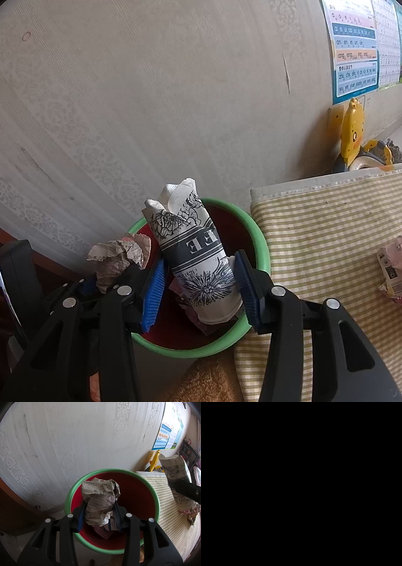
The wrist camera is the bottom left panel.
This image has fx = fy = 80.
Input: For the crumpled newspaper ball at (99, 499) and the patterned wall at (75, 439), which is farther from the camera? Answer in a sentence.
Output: In this photo, of the crumpled newspaper ball at (99, 499) and the patterned wall at (75, 439), the more distant one is the patterned wall.
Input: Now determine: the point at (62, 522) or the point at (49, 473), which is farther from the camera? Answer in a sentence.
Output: Looking at the point at (62, 522) and the point at (49, 473), the one further back is the point at (49, 473).
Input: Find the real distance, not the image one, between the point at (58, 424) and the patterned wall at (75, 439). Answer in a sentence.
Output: A straight line from the point at (58, 424) to the patterned wall at (75, 439) would be 95mm long.
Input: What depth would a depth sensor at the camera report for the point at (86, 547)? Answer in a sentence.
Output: The picture puts the point at (86, 547) at a depth of 111mm.
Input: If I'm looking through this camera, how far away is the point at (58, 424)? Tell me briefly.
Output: The scene depth at the point at (58, 424) is 175mm.
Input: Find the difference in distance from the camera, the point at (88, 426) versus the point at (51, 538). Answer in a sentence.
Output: With the point at (51, 538) set to zero depth, the point at (88, 426) sits at 186mm.
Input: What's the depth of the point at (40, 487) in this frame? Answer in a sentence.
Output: The range from the camera to the point at (40, 487) is 328mm.
